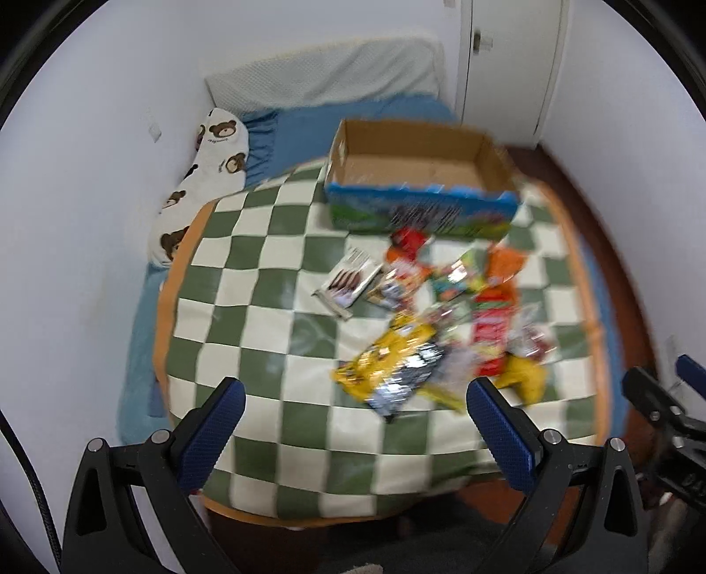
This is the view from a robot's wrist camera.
- red packet in view: Yes
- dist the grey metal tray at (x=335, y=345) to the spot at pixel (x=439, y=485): Not found
- camera range to the open cardboard box: 55.9 centimeters
- range to the orange bag at (x=508, y=265): 43.5 centimeters
- the white packet at (x=349, y=281) z-depth: 45.8 centimeters
